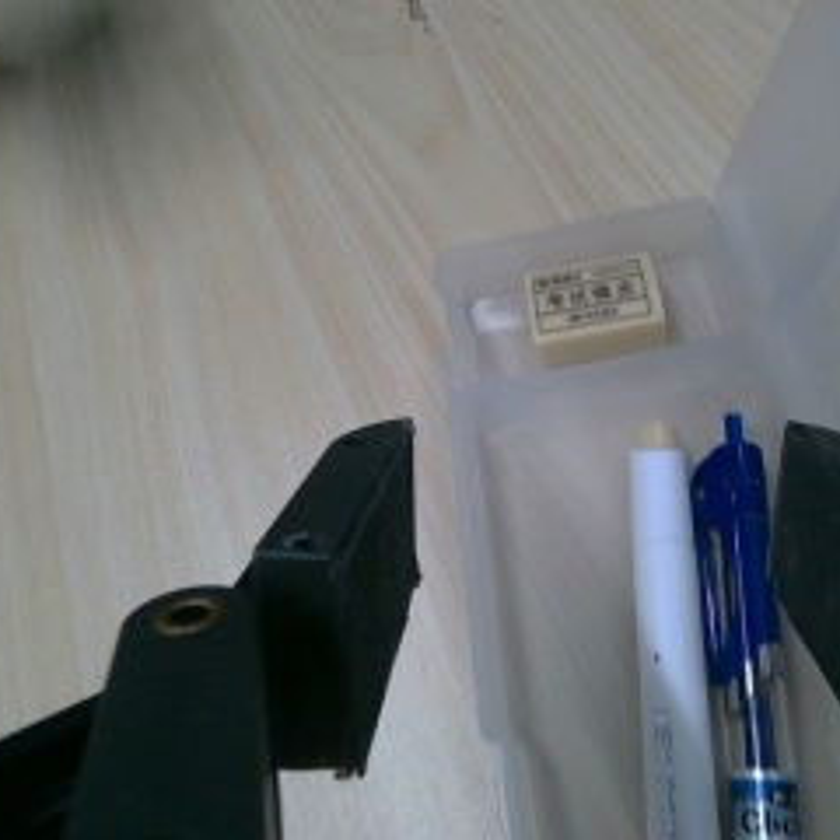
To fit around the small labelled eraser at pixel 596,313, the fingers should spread 32 millimeters.
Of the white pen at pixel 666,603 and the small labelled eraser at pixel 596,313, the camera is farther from the small labelled eraser.
